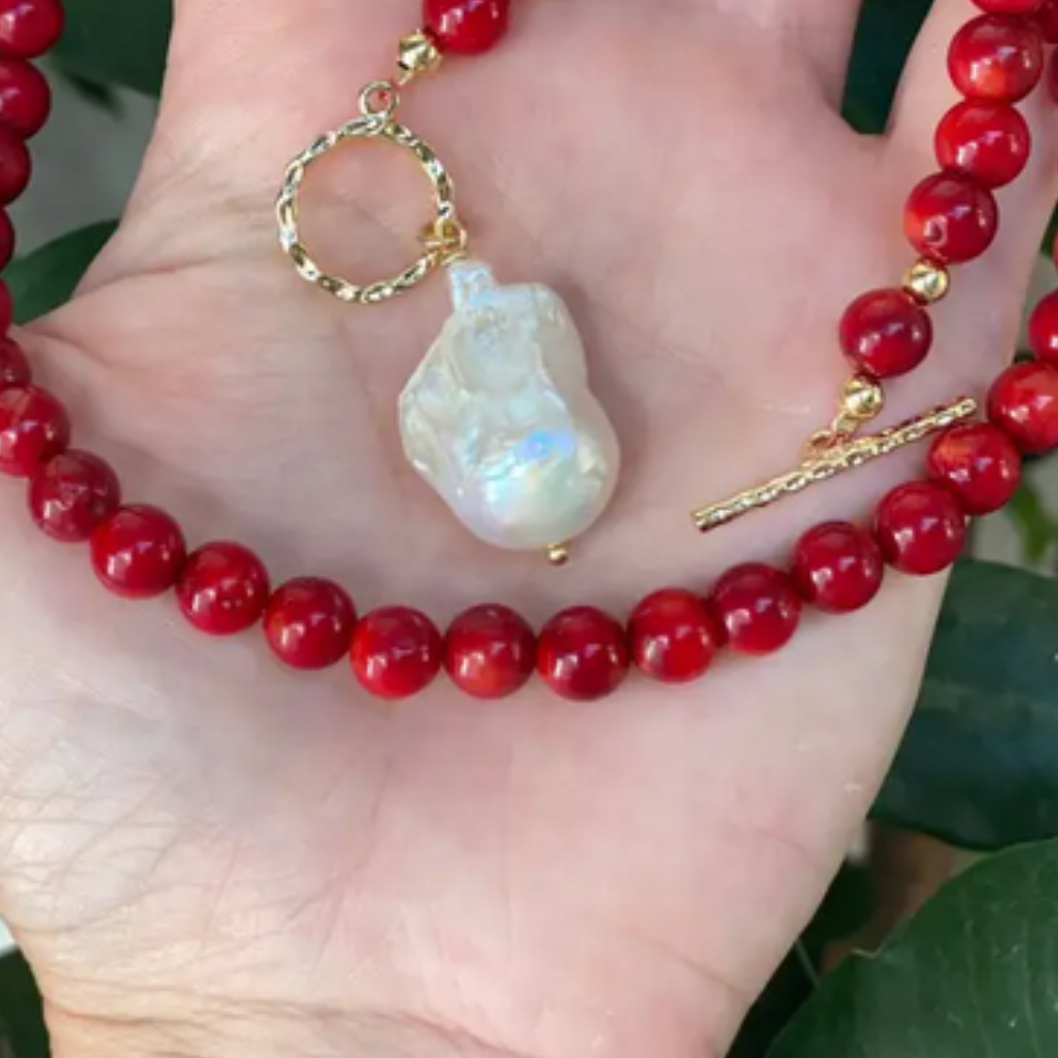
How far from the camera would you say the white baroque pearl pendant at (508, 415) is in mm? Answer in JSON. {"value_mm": 298}
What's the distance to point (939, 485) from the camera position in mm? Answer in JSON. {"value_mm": 310}
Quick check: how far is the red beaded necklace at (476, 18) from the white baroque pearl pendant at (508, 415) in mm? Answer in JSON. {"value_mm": 48}
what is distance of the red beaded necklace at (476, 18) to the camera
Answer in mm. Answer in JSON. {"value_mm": 325}
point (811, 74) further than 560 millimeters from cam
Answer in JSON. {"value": false}
